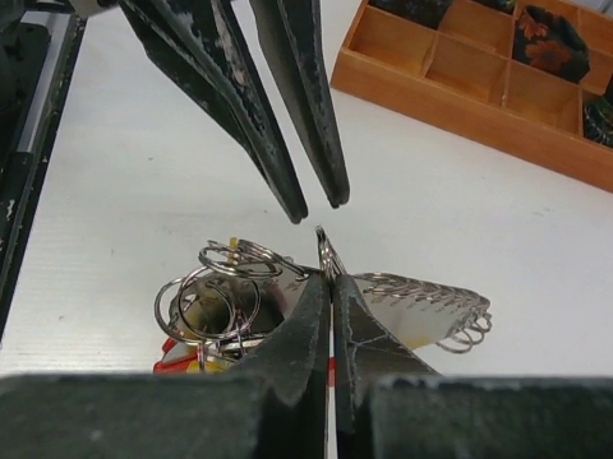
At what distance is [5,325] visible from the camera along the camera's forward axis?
345 millimetres

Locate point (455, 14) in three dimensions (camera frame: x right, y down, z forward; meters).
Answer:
(0.173, -0.250, 0.564)

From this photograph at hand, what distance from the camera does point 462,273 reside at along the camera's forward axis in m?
0.43

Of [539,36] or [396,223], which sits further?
[539,36]

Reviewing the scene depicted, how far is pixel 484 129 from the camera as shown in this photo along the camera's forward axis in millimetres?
498

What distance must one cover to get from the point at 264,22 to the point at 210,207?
0.991 feet

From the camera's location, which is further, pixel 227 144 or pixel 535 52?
pixel 535 52

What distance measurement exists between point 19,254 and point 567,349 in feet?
1.43

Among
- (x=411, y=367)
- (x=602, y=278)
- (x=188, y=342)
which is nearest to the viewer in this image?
(x=411, y=367)

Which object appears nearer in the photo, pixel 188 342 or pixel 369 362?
pixel 369 362

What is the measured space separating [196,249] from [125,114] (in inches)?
6.05

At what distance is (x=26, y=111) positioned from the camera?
43.5cm

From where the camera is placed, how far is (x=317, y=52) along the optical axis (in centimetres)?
12.1

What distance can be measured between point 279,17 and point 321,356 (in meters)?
0.08

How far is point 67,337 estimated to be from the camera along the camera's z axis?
0.35m

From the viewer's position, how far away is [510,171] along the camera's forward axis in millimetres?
502

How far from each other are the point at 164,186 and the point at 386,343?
362 mm

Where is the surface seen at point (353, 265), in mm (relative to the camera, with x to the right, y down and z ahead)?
(39, 30, 412)

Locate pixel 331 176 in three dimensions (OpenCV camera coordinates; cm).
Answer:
(0.7, -1.4, 13.5)

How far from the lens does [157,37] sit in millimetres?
154

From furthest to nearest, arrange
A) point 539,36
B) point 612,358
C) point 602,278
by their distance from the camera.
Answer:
1. point 539,36
2. point 602,278
3. point 612,358

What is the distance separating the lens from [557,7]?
23.80 inches

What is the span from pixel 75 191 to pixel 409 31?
0.37m
